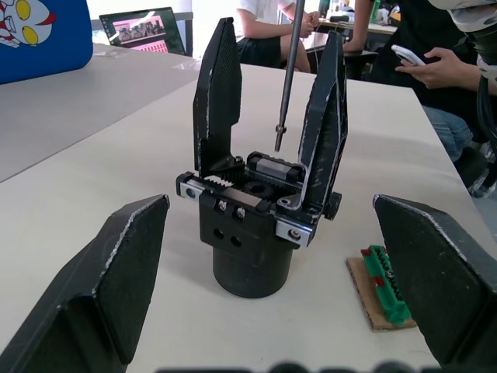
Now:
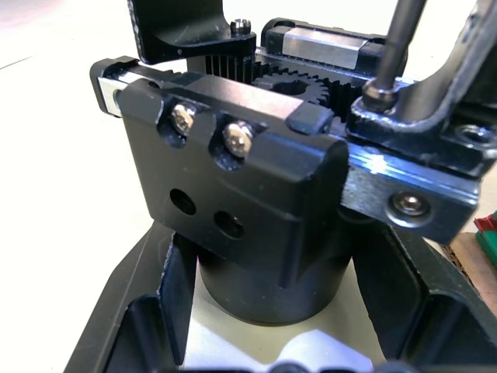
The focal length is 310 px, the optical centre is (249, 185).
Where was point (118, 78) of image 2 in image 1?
[187, 183]
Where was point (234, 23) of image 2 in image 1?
[235, 159]
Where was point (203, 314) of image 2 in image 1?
[214, 294]
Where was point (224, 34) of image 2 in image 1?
[231, 162]
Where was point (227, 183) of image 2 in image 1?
[233, 226]
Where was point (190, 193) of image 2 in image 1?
[221, 230]
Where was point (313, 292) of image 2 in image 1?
[267, 277]
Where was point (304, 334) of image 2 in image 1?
[265, 304]
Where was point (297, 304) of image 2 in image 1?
[260, 283]
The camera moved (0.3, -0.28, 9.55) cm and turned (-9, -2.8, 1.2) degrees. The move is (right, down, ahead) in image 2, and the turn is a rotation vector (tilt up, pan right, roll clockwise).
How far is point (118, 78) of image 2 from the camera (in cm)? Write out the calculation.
In image 1: (187, 183)
Lens distortion: small
With the camera's turn undone = (187, 183) rotated by (9, 2.8, -1.2) degrees = (201, 135)
Parallax in x = 201 - 118 = 83 px
Pixels from centre = 201 - 249 = -48 px
Depth = (focal length * move right - pixels from centre * move ahead) / parallax = (310 * 0.3 - (-48) * 9.55) / 83 = (93 - (-458.4)) / 83 = 551.4 / 83 = 6.6 cm
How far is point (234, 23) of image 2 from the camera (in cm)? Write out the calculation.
In image 1: (235, 159)
Lens distortion: small
With the camera's turn undone = (235, 159) rotated by (9, 2.8, -1.2) degrees = (249, 109)
Parallax in y = 109 - 23 = 86 px
Pixels from centre = 109 - 185 = -76 px
Depth = (focal length * move down - pixels from centre * move ahead) / parallax = (310 * (-0.28) - (-76) * 9.55) / 86 = (-86.8 - (-725.8)) / 86 = 639 / 86 = 7.4 cm
